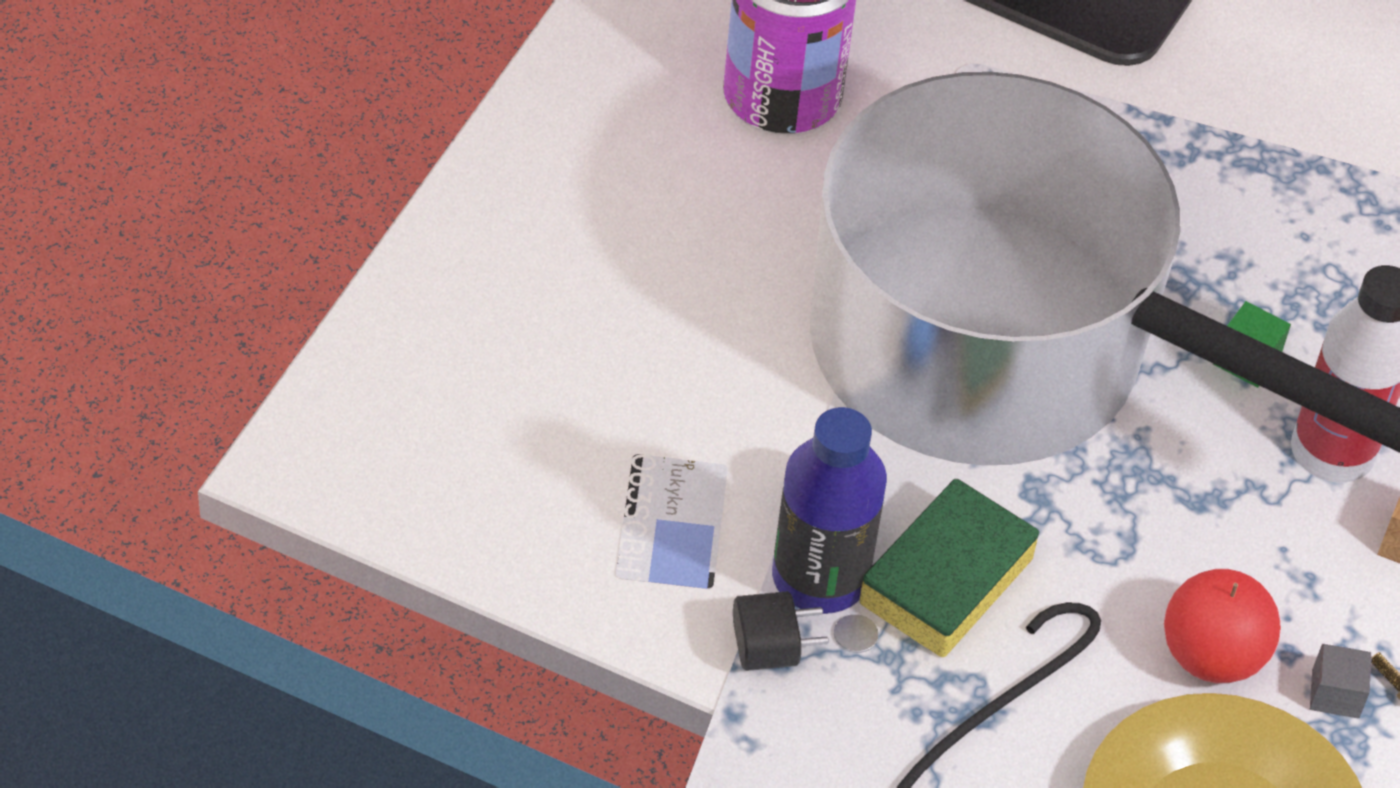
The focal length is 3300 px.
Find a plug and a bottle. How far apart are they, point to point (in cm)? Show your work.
Plug: at (770, 630), depth: about 175.4 cm
Bottle: at (829, 513), depth: about 172.4 cm
Offset in the image plane: about 7.0 cm
Depth offset = 175.4 - 172.4 = 3.0 cm
Total distance = sqrt(offset in the image plane^2 + depth offset^2) = sqrt(7.0^2 + 3.0^2) = 7.6 cm
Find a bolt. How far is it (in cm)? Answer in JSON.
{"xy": [1387, 670], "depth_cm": 178.4}
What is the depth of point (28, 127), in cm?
290.6
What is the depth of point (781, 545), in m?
1.774
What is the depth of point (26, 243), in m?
2.824
